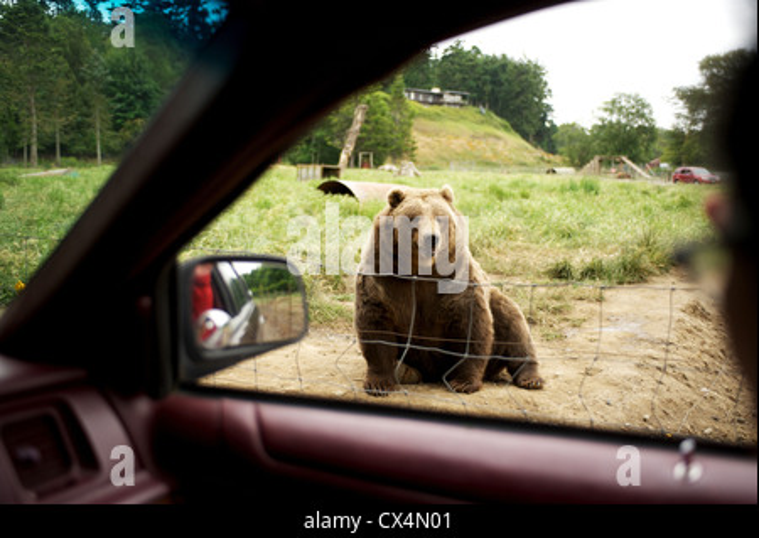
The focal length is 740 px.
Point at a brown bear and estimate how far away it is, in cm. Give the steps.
Location: (434, 302)
Edge pixels: (388, 193), (479, 388)
Size in the image = √((479 - 388)² + (388 - 193)²) = 215 px
Physical size ≈ 130.0 cm
Distance from the camera = focal length × physical size / size in the image = 740 × 130.0 / 215 = 447.4 cm
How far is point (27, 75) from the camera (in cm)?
288.2
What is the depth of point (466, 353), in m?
4.445
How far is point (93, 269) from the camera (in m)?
2.065
